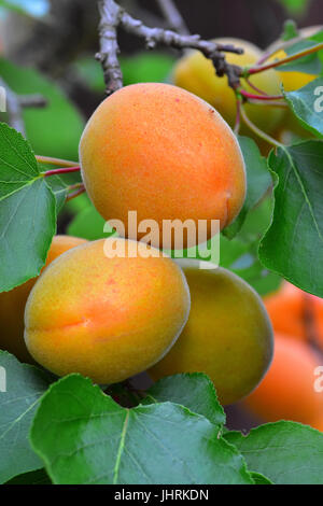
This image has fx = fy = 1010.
(1) Could you tell me the width of the ripe orange apricot seen at (162, 158) in millimetres?
Solution: That'd be about 47 millimetres.
(2) Pick the farther one: the apricot stem seen at (55, 162) or the apricot seen at (107, 311).
Solution: the apricot stem
(3) With the gripper opened to 20 millimetres, will the apricot seen at (107, 311) fit between the fingers?
Solution: no
(4) What's the actual width across the apricot stem seen at (55, 162) in millimetres?
Solution: The apricot stem seen at (55, 162): about 2 millimetres.
(5) The ripe orange apricot seen at (162, 158) from the green leaf seen at (127, 441), distance in millimetres?
Solution: 85 millimetres
